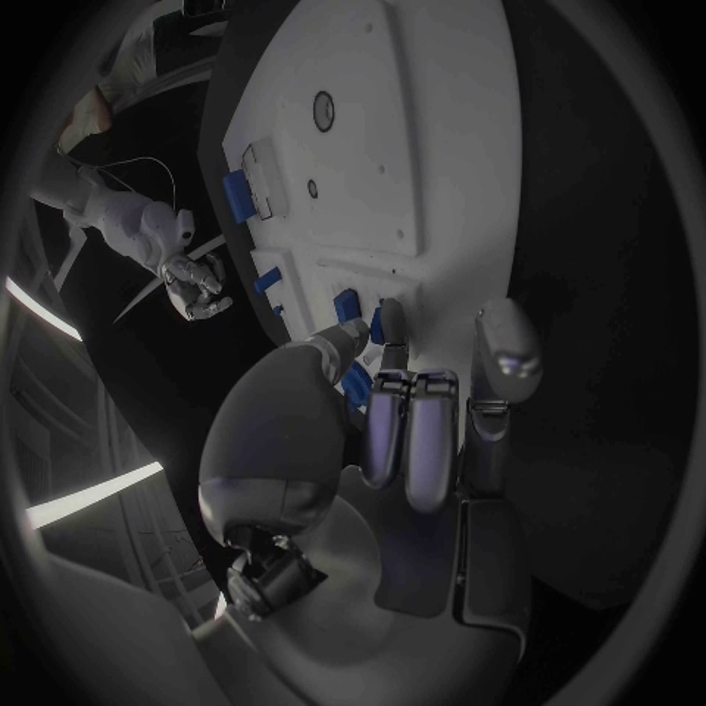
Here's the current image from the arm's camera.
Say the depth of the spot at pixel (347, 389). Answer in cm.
About 26.0 centimetres.

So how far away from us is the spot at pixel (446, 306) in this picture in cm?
About 11.7 centimetres.

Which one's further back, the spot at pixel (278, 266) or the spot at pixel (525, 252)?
Looks like the spot at pixel (278, 266).

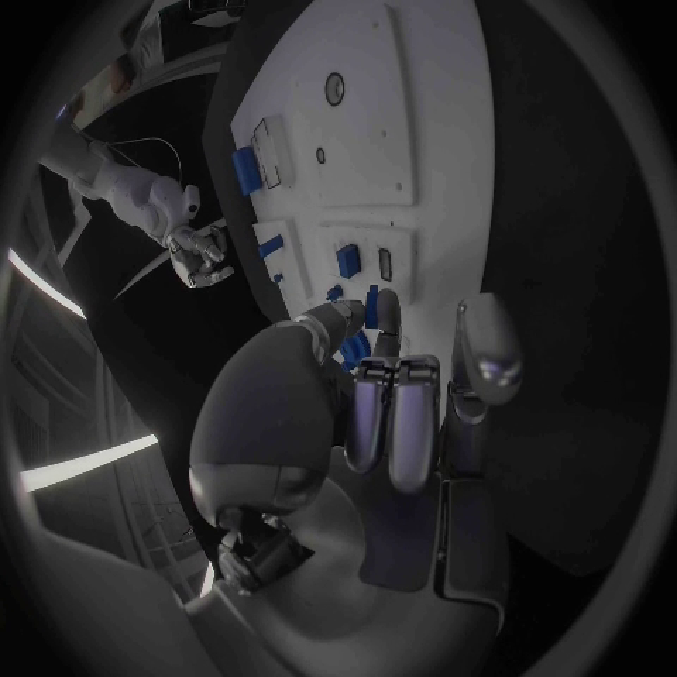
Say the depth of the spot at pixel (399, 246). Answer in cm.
About 13.6 centimetres.

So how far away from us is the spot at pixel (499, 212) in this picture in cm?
About 8.2 centimetres.

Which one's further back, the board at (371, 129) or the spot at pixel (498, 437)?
Looks like the spot at pixel (498, 437).

